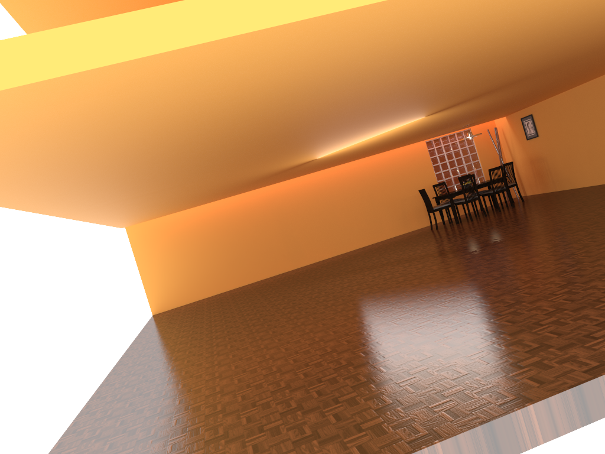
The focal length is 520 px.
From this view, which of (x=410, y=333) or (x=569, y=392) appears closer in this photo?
(x=569, y=392)

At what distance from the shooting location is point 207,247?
10169 mm

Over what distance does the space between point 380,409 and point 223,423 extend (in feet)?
3.19

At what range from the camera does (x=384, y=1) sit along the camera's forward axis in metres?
2.07

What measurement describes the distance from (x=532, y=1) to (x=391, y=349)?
2167 mm

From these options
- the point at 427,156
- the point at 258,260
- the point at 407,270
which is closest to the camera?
the point at 407,270

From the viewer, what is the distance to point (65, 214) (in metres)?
5.40

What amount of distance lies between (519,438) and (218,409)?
1.82m

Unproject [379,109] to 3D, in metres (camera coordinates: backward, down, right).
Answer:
(-4.77, -1.07, 0.70)

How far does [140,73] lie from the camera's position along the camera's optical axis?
6.70ft

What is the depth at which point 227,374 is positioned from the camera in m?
4.01

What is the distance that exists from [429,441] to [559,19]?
2762mm

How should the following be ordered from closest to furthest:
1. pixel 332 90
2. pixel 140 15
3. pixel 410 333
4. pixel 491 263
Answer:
1. pixel 140 15
2. pixel 332 90
3. pixel 410 333
4. pixel 491 263

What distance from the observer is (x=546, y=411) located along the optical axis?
213 cm

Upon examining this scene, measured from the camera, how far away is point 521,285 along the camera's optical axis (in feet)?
13.1

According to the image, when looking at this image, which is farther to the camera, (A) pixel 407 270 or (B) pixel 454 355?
(A) pixel 407 270

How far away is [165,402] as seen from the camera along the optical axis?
3759mm

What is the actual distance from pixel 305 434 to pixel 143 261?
26.4 feet

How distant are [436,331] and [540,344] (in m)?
0.85

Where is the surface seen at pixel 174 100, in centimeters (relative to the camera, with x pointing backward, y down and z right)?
(-254, -61, -62)

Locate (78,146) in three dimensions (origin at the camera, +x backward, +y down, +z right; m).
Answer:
(-2.86, -0.44, -1.22)

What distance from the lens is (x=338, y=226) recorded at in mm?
10647

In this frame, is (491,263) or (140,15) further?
(491,263)
